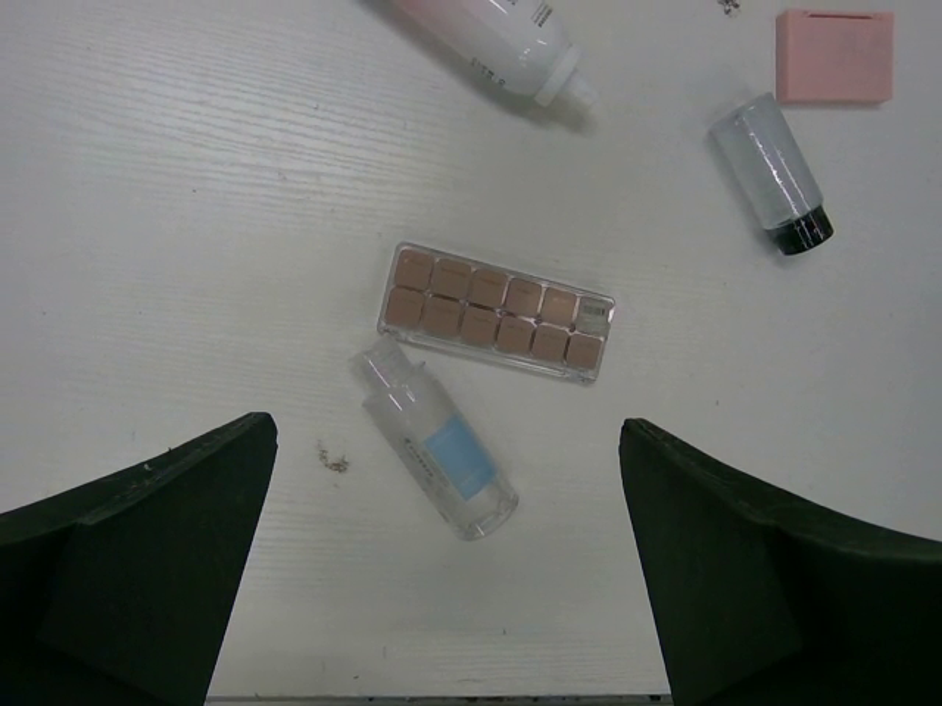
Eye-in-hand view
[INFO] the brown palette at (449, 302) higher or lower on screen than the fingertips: higher
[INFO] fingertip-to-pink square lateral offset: 22.8 cm right
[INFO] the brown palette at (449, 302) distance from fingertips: 16.9 cm
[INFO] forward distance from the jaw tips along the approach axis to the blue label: 7.0 cm
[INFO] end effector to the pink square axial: 28.5 cm
